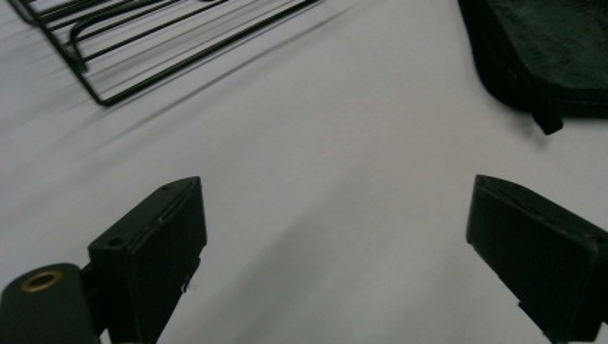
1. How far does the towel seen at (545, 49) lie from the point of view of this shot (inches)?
8.7 inches
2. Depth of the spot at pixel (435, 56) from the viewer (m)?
0.236 metres
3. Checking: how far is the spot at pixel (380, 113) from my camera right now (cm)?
20.1 centimetres
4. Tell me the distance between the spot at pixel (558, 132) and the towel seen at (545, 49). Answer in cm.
6.5 centimetres
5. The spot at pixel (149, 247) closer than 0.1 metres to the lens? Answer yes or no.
Yes
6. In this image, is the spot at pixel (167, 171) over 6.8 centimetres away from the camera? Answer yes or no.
Yes
